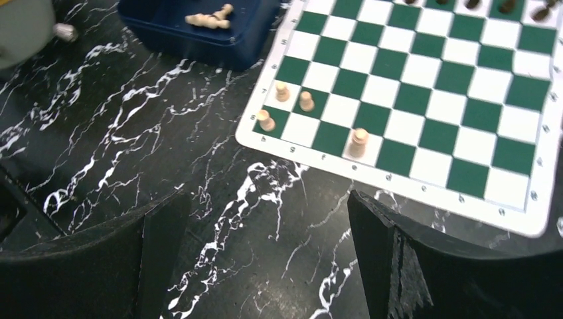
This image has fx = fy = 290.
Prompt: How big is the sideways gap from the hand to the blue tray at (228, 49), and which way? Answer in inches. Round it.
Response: left 2 in

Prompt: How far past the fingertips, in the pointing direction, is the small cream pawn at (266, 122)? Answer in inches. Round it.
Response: 7 in

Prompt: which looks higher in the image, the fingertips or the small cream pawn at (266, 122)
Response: the small cream pawn at (266, 122)

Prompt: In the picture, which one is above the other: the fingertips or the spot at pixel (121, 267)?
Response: the fingertips

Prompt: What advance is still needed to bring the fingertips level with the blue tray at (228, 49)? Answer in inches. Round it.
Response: 9 in

